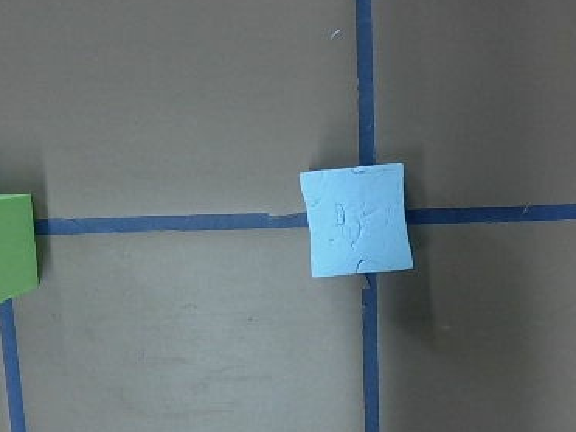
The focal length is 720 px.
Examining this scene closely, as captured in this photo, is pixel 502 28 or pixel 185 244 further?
pixel 185 244

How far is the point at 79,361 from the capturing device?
49.1 centimetres

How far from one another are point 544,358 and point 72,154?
13.18 inches

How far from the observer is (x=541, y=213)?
454 millimetres

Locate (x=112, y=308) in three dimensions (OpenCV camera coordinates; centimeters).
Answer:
(-11.6, 6.2, 48.6)

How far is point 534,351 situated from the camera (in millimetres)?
462

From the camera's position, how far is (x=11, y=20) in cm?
47.4

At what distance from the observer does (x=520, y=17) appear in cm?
44.5

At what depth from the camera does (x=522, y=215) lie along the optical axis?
1.495 ft

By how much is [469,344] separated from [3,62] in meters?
0.347

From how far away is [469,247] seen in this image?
0.460 m

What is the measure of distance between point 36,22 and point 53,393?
0.240 m

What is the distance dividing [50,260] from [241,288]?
126mm

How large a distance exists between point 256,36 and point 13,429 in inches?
12.20

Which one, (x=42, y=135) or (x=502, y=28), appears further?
(x=42, y=135)

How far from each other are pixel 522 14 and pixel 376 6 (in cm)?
9.0

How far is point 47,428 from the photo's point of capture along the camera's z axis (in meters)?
0.497

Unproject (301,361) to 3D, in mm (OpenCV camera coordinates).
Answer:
(9, 97, 477)

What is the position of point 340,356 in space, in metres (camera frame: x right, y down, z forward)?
(0.035, 0.094, 0.474)

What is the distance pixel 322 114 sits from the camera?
1.515 ft
